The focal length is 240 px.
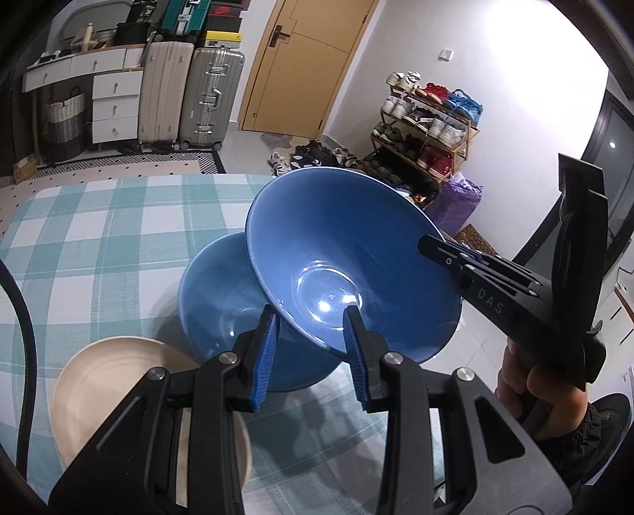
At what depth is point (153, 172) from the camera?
1317mm

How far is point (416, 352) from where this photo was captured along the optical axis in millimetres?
139

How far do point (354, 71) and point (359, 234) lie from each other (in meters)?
3.243

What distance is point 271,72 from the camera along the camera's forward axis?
211.5cm

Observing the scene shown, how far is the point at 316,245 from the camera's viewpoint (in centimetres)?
19.9

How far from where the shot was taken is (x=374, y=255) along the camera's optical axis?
0.686ft

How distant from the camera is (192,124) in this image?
1564mm

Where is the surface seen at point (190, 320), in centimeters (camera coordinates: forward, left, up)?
(23.6, 13.1, -7.9)

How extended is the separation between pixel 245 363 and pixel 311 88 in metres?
3.104

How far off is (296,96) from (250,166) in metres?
1.385

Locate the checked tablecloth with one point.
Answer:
(99, 238)

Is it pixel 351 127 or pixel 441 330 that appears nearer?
pixel 441 330

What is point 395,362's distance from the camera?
0.229ft

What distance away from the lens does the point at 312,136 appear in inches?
119.08

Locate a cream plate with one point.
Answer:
[111,384]

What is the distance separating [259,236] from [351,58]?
10.618 feet

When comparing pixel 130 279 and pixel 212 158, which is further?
pixel 212 158

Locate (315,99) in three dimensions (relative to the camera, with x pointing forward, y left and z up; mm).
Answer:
(2619, -63, 1848)

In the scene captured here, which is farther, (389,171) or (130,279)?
(389,171)

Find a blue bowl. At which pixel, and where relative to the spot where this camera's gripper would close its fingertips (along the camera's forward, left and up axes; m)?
[341,254], offset (0.077, -0.027, 0.030)
